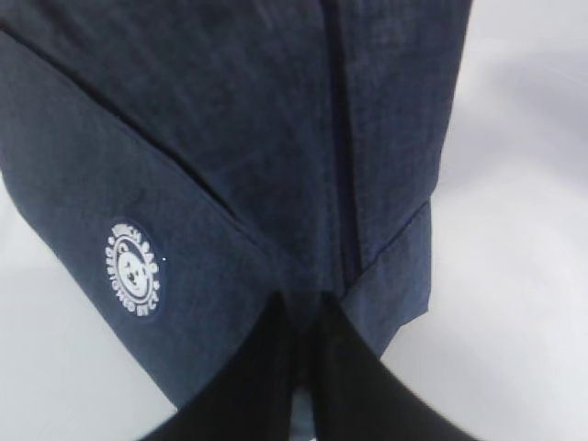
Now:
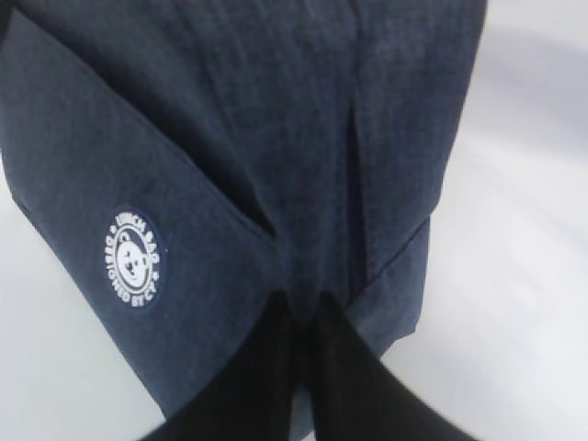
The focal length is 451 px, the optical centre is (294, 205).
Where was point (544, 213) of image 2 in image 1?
out of view
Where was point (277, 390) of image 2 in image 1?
on the gripper
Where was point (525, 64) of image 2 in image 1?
[564, 90]
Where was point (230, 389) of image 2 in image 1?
on the gripper
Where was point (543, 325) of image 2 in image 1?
out of view
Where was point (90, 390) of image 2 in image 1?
out of view
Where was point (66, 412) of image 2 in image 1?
out of view
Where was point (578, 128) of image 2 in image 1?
out of view
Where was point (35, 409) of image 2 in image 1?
out of view
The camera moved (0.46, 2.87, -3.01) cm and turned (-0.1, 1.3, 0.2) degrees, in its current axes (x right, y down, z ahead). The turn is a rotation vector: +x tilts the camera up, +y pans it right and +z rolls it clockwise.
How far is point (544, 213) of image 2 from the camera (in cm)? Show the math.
Same point in image 1: out of view, so can't triangulate
Depth: about 28.2 cm
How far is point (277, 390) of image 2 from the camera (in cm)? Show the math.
Same point in image 1: it moves with the camera, so can't triangulate
Depth: about 7.7 cm
